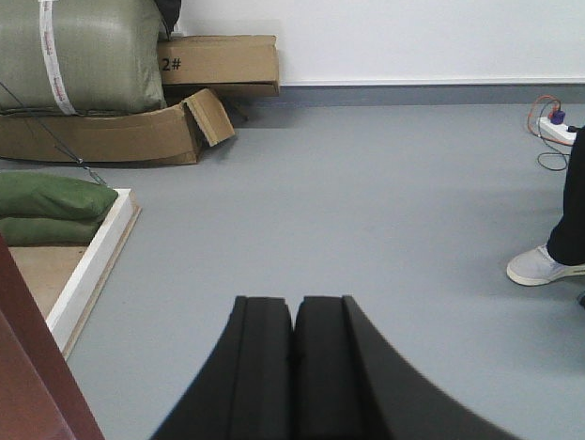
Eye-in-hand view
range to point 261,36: 2.1 meters
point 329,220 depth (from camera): 1.6 meters
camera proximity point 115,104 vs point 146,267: point 146,267
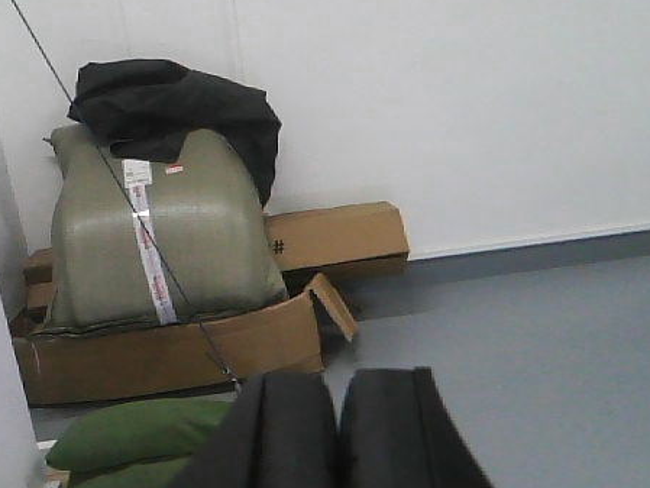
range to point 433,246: 2.6 meters
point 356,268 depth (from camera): 2.3 meters
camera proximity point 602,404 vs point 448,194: point 602,404
